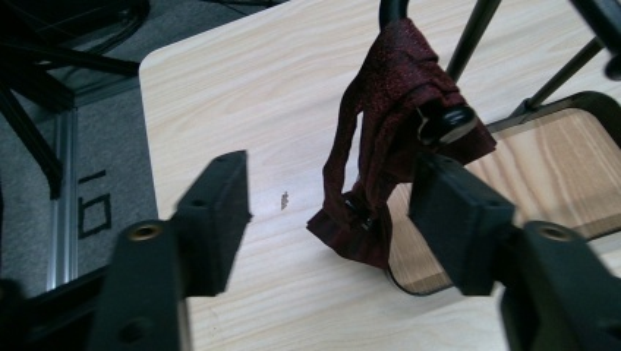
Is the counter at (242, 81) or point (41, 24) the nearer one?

The counter at (242, 81)

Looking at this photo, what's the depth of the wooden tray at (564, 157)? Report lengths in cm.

Approximately 24.2 cm

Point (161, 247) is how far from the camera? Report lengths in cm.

Approximately 6.6 cm

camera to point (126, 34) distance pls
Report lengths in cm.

Approximately 125.5 cm

